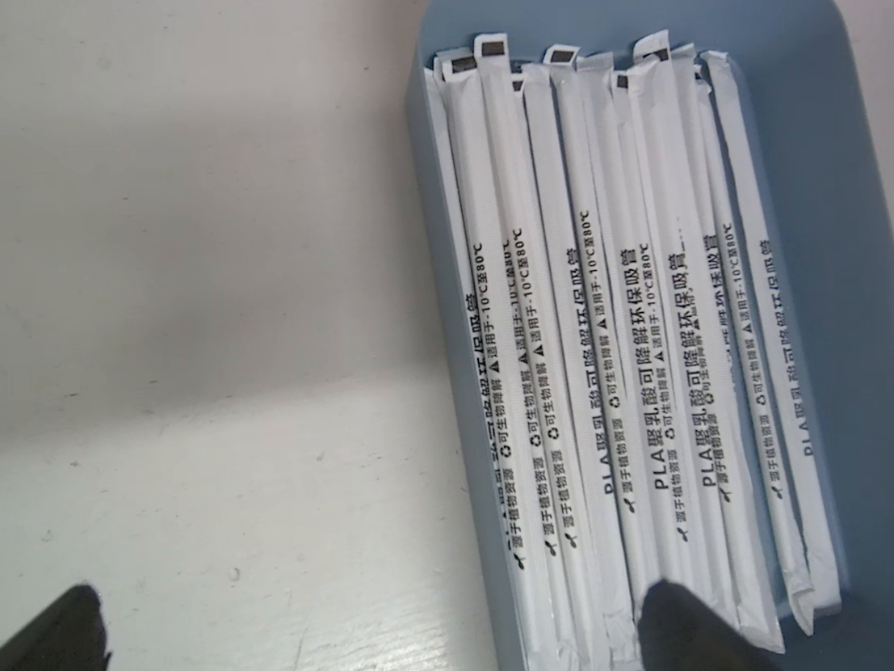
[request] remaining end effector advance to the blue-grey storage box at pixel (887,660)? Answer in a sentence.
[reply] Counting only the direction the gripper points, the blue-grey storage box at pixel (887,660) is ahead of the jaw tips by 7.2 centimetres.
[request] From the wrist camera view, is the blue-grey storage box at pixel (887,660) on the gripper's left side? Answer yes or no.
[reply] No.
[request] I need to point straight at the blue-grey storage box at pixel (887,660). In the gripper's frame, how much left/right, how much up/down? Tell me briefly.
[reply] Go 20.2 centimetres to the right and 13.0 centimetres down.
